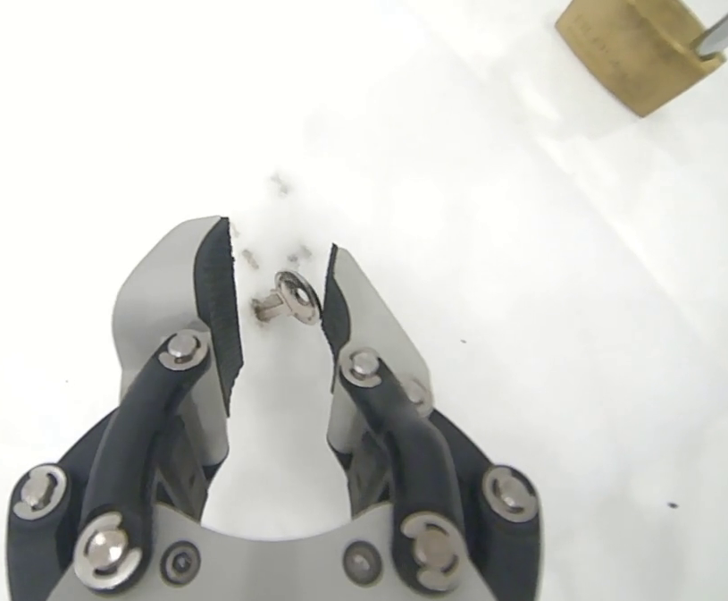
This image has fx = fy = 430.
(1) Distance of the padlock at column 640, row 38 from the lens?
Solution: 5.1 in
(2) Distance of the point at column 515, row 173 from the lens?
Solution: 6.0 in
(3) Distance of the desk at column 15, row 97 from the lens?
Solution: 5.8 in
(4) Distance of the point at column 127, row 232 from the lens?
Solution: 5.9 in
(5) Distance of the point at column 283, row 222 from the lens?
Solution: 5.9 in
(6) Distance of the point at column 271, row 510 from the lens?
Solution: 6.0 in
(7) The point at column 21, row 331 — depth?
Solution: 5.9 in
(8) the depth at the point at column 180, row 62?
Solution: 5.9 in
